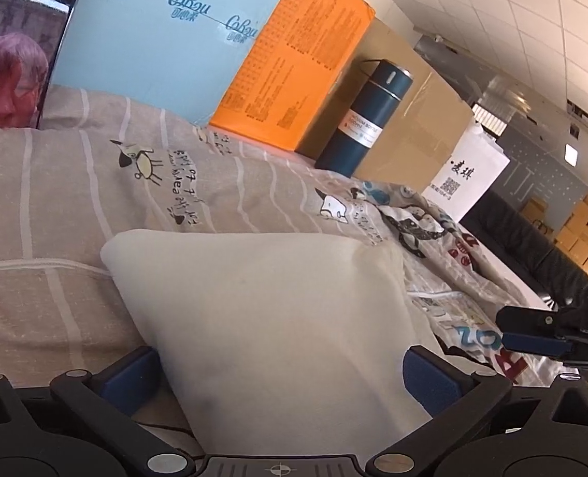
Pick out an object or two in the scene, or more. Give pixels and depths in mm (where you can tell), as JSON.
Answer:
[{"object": "folded white garment", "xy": [275, 315]}, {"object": "phone", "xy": [22, 30], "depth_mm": 194}]

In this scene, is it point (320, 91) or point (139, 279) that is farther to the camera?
point (320, 91)

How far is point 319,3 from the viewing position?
48.7 cm

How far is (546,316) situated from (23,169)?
339 millimetres

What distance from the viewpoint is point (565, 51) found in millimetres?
2786

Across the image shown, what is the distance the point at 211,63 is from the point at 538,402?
17.04 inches

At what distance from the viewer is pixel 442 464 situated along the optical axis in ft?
0.187

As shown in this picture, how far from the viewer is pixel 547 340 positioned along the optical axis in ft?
0.666

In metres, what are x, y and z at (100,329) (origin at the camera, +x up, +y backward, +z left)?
(-0.035, -0.134, 0.075)

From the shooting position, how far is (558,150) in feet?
15.651

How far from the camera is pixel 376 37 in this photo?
1.905 ft

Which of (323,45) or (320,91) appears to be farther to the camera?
(320,91)

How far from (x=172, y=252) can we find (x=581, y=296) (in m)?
2.004

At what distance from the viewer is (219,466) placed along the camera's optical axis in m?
0.058

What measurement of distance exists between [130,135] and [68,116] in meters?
0.068

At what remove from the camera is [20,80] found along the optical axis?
210 mm

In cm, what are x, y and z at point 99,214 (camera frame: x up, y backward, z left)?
(1.4, -20.3, 11.1)

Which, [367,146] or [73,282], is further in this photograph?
[367,146]
